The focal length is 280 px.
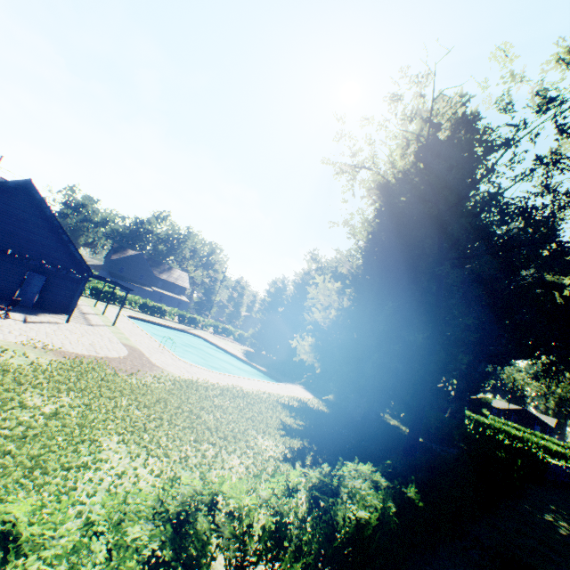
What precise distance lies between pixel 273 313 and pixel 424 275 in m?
27.4

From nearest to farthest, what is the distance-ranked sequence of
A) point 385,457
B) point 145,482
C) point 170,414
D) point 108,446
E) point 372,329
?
point 145,482 < point 108,446 < point 170,414 < point 385,457 < point 372,329

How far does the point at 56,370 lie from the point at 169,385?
4312mm

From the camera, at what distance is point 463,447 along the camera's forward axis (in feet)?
77.2

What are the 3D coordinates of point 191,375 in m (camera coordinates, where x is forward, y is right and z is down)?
(16.20, -5.29, 5.14)

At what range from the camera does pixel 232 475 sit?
7586 mm

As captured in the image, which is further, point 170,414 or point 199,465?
point 170,414

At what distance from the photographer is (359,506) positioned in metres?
4.65

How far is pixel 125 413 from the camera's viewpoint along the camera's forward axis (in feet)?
29.1

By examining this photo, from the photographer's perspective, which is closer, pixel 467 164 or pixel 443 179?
pixel 467 164

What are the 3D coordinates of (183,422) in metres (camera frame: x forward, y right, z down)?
(9.52, -3.38, 4.59)

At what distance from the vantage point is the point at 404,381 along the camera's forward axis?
53.2 ft

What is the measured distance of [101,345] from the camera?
52.1ft

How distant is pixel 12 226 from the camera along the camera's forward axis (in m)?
18.4

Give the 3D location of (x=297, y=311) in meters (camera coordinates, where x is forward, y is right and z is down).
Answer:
(39.41, 1.79, 3.63)

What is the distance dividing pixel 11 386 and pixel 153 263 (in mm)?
77739

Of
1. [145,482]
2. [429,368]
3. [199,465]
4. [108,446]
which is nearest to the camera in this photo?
[145,482]

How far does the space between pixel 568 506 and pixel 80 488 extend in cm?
2522

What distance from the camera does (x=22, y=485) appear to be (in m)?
2.65

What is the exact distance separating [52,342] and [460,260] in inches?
923

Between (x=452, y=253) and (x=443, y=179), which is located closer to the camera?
(x=443, y=179)

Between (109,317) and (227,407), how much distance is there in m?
19.5

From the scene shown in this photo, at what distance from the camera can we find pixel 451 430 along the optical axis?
24.6 meters
